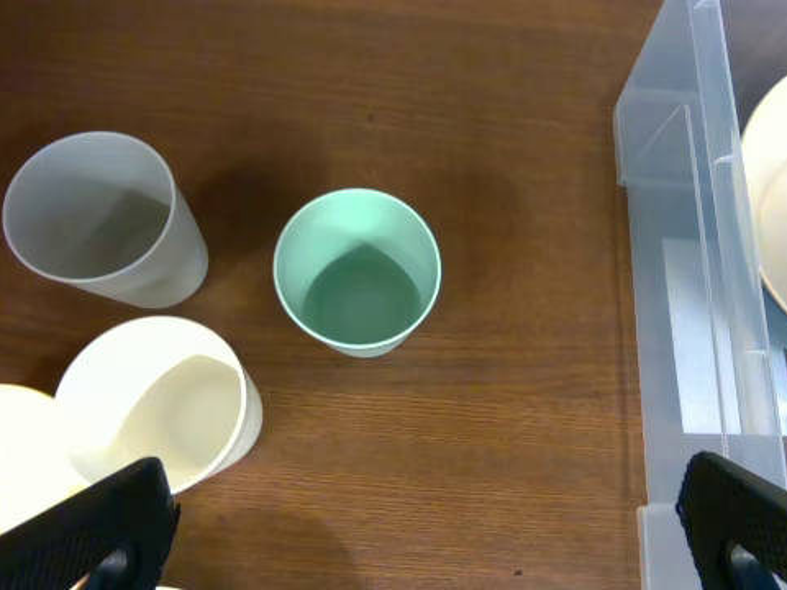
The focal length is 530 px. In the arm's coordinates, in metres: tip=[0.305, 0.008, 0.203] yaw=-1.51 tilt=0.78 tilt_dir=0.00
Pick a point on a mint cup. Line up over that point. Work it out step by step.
Mint cup: at (356, 253)
Spot straight below the gripper: (406, 477)
Gap right in the picture ≈ -0.032 m
Gap up in the picture ≈ 0.125 m
Picture right, in the arm's axes = (cos(yaw), sin(yaw)) = (cos(-1.51), sin(-1.51)) = (0.061, -0.998)
Picture up, in the arm's axes = (-sin(yaw), cos(yaw)) = (0.998, 0.061)
Move = gap right × picture right + gap up × picture up = -0.032 × (0.061, -0.998) + 0.125 × (0.998, 0.061) = (0.123, 0.040) m
New position = tip + move = (0.305, 0.008) + (0.123, 0.040) = (0.428, 0.048) m
Distance to move = √(0.123² + 0.040²) = 0.129 m
Lined up to begin with (within 0.02 m)? 0.129 ≥ 0.02, so no
